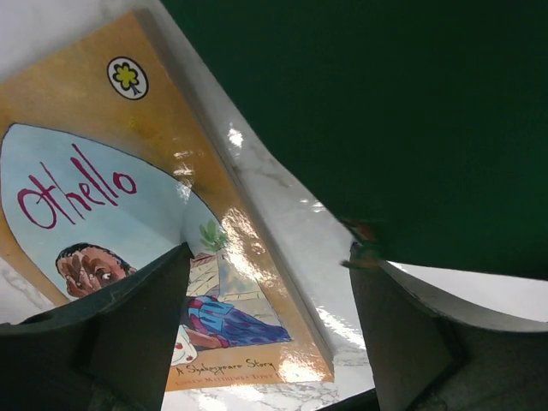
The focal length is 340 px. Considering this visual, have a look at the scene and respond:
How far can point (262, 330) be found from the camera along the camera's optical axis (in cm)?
18.0

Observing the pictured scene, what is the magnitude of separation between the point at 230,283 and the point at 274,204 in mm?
50

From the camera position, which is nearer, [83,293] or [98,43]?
[98,43]

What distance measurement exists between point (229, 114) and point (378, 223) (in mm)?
74

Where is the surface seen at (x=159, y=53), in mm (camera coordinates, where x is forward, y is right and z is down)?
(105, -36, -48)

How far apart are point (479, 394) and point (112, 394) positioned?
78 millimetres

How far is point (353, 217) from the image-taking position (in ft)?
0.453

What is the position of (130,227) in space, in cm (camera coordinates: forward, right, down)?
(14.8, -6.3, 0.9)

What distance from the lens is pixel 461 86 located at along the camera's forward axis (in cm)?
10.3

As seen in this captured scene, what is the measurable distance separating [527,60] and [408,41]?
3.6 cm

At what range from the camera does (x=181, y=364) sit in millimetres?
208

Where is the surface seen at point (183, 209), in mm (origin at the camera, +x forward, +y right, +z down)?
(139, -37, 1)

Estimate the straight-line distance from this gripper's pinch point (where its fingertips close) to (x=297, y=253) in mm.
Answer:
14

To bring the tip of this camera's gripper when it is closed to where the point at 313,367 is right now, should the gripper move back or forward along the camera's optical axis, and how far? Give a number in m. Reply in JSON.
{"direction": "forward", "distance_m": 0.043}

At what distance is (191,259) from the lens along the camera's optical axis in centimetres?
15.5

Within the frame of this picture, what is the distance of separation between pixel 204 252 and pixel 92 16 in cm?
9.7

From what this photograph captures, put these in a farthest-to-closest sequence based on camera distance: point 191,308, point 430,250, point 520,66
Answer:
point 191,308 → point 430,250 → point 520,66

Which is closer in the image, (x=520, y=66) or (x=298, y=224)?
(x=520, y=66)

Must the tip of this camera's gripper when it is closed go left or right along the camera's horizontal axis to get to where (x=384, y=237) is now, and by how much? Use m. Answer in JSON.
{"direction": "right", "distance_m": 0.049}

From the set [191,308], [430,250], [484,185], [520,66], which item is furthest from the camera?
[191,308]

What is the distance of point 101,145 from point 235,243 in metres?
0.066

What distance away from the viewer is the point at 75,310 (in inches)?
3.14

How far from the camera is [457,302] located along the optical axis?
84 mm

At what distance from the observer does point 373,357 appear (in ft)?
0.373

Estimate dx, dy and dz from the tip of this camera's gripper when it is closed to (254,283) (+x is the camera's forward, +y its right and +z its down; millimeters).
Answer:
(11, -7, 16)

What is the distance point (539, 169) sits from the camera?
11.7 centimetres

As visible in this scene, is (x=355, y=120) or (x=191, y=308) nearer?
(x=355, y=120)
